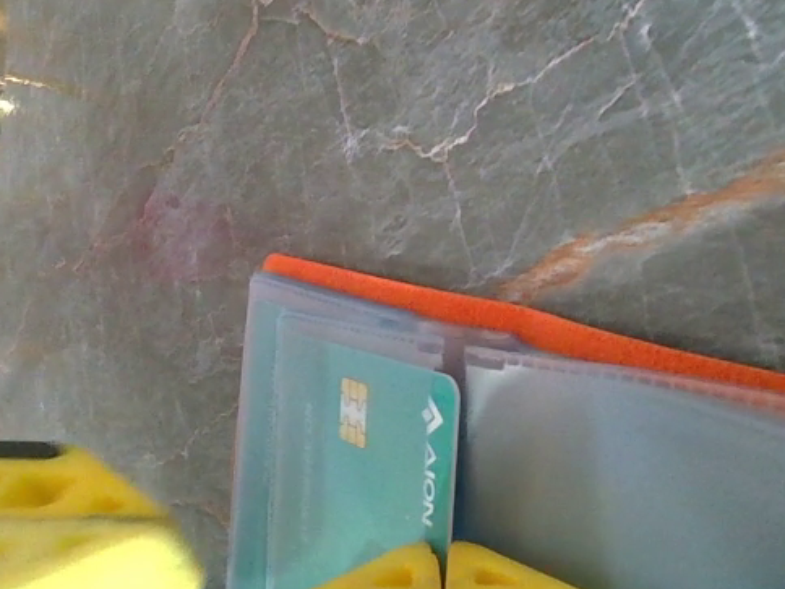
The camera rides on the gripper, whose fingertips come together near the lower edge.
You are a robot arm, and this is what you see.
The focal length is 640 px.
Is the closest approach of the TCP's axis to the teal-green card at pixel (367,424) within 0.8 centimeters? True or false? false
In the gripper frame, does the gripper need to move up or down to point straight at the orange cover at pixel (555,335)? up
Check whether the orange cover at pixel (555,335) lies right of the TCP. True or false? true
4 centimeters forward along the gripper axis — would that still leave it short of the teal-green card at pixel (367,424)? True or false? false
